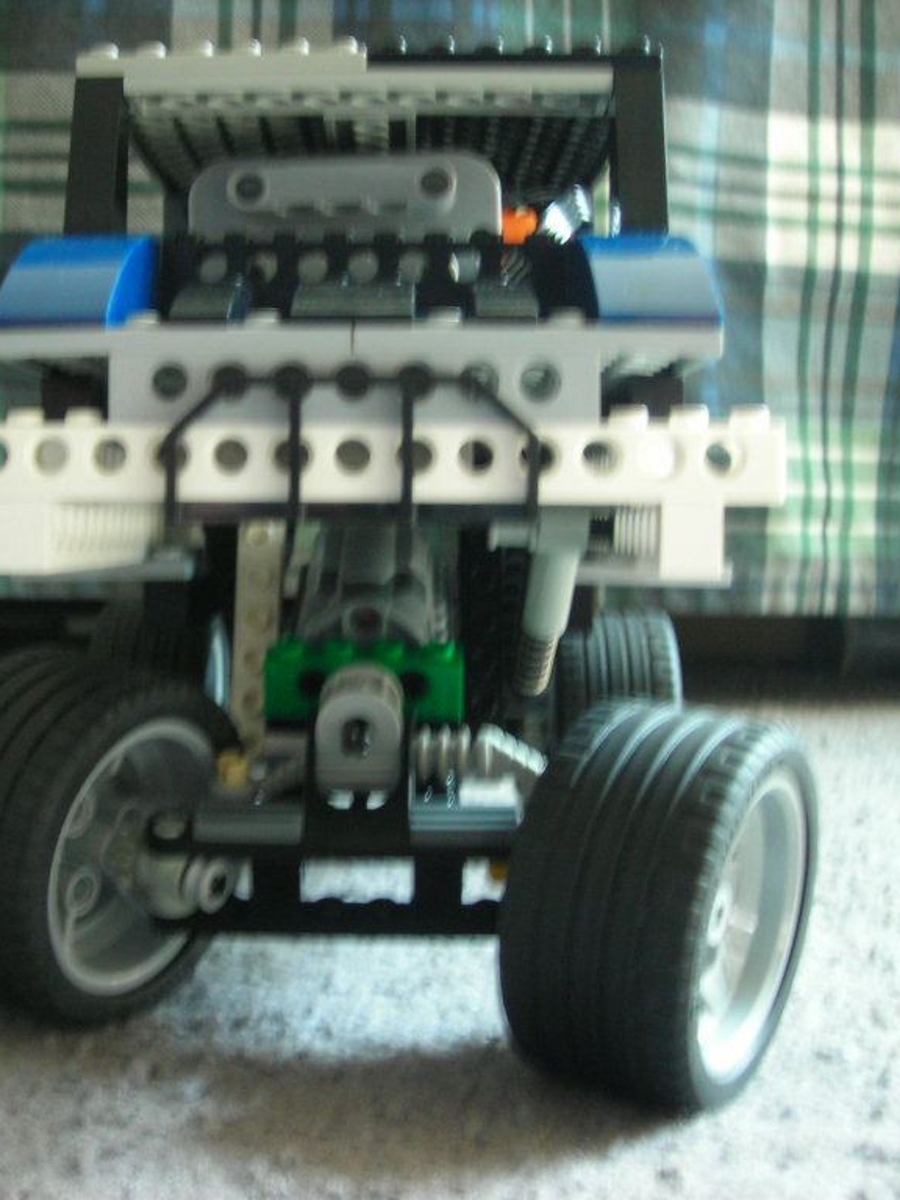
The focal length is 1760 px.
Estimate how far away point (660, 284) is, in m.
0.23
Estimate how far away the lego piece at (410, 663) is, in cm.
28.3
